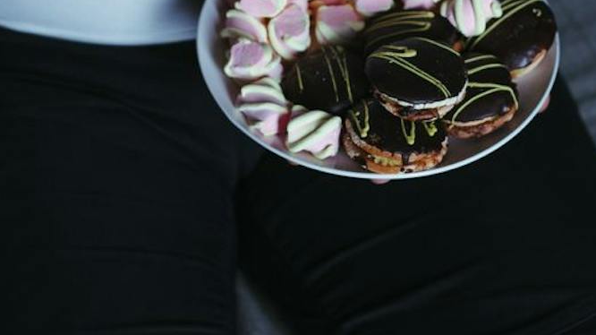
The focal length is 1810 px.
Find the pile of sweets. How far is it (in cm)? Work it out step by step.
Pixel: (378, 38)
Endpoints: (221, 29), (548, 46)
Span in pixels = √((548 − 221)² + (46 − 29)²) = 327 px
Actual span ≈ 20.2 cm
Depth = focal length × actual span ÷ span in pixels = 1810 × 20.2 ÷ 327 = 111.8 cm
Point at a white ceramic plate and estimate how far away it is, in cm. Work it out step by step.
Pixel: (343, 162)
Endpoints: (201, 75), (551, 90)
Span in pixels = √((551 − 201)² + (90 − 75)²) = 350 px
Actual span ≈ 21.4 cm
Depth = focal length × actual span ÷ span in pixels = 1810 × 21.4 ÷ 350 = 110.7 cm
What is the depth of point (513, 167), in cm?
116.1
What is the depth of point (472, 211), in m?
1.136
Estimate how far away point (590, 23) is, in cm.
139.8
